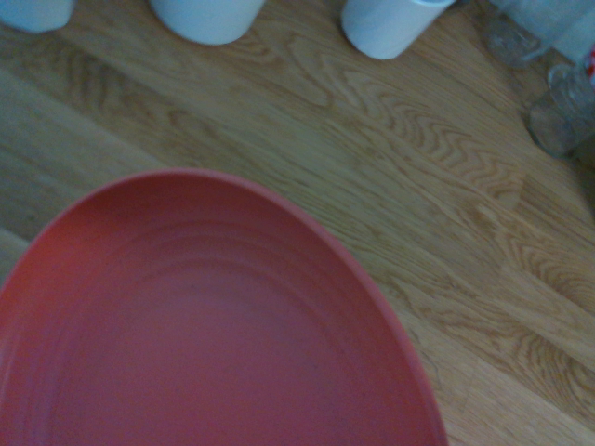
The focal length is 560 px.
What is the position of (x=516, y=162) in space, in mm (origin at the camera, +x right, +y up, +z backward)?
(210, 54, -548)

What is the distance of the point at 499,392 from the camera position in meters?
0.45

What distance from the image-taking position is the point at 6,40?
40.1 centimetres

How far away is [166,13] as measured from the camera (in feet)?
1.44

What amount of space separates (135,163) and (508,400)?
33.7 cm

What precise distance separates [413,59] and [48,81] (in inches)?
12.85

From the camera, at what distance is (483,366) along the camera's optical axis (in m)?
0.45

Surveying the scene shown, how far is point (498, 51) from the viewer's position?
1.960 ft

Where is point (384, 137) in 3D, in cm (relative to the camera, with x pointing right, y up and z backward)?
(7.6, 7.1, -49.7)

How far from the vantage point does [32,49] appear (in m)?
0.41

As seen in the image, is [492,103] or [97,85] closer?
[97,85]

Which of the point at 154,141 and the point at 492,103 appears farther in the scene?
the point at 492,103

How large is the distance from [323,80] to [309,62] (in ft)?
0.07

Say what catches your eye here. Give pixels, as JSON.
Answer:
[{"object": "coral-red plate", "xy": [205, 325]}]

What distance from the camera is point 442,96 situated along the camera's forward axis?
54.3cm

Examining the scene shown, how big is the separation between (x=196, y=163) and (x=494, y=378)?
0.29 metres

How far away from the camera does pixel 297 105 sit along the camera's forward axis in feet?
1.56
